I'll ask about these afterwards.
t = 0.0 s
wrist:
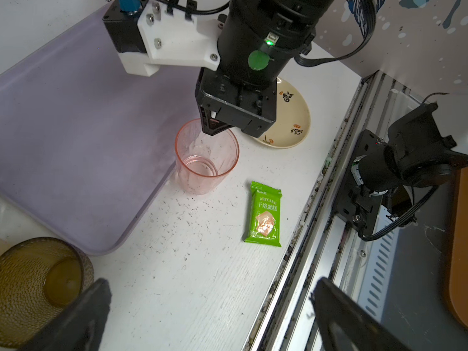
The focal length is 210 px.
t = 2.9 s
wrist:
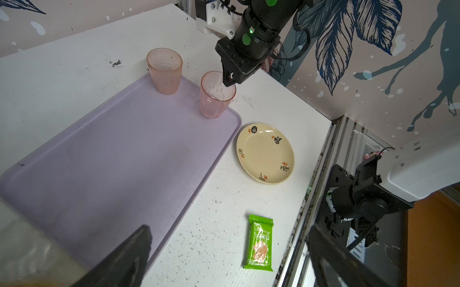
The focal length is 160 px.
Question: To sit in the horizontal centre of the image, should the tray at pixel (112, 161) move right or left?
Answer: Right.

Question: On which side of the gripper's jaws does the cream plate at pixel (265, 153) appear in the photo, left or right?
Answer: Right.

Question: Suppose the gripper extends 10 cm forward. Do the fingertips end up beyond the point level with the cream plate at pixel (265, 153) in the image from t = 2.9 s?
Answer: No.

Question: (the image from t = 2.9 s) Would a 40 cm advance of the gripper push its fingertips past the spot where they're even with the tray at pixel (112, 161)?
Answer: Yes.

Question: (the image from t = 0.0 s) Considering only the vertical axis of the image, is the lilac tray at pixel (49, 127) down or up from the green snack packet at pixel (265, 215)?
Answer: Up.

